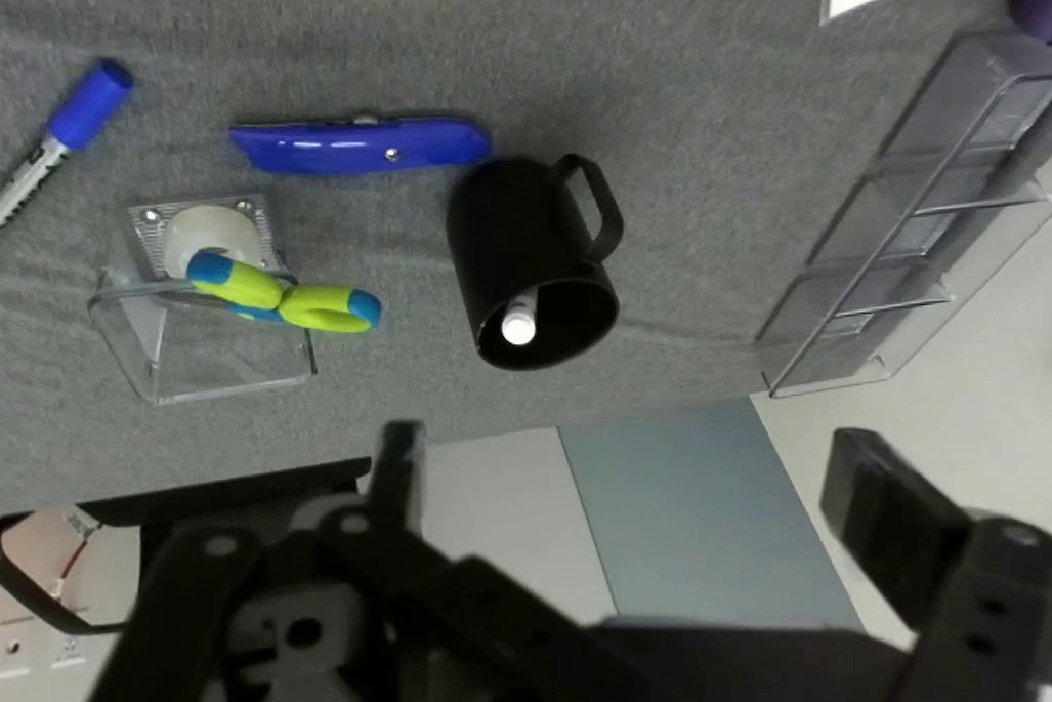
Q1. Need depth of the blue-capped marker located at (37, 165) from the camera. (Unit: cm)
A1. 37.2 centimetres.

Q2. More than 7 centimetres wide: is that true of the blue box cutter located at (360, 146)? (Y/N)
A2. N.

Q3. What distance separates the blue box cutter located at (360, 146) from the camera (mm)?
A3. 406 millimetres.

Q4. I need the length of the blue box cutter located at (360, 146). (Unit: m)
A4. 0.136 metres.

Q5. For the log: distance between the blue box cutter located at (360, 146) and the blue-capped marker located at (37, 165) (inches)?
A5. 6.2 inches.

